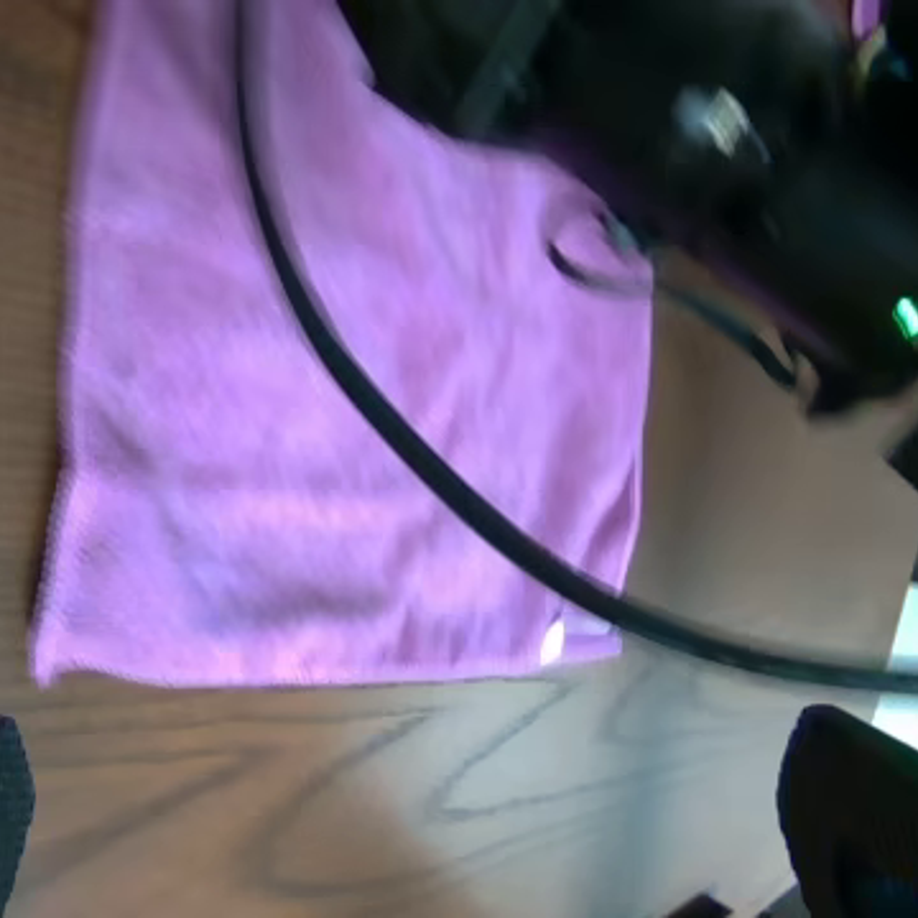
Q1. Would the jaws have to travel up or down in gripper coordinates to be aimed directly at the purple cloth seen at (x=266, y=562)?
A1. down

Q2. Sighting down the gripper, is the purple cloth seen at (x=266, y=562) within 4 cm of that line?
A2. no

